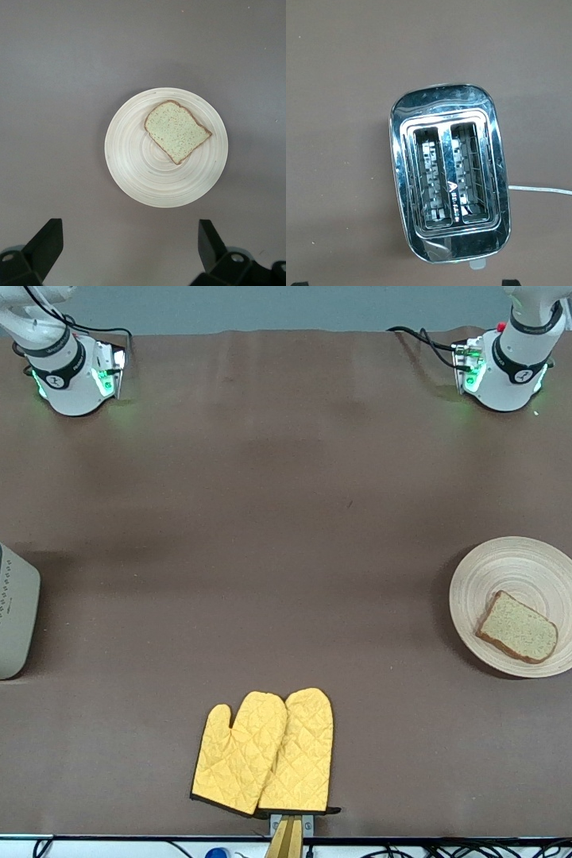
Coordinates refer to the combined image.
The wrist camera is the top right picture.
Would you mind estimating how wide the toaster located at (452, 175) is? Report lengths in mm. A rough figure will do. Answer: 155 millimeters.
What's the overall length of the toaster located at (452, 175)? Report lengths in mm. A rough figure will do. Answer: 247 millimeters.
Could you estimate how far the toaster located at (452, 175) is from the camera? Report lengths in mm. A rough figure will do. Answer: 448 millimeters.
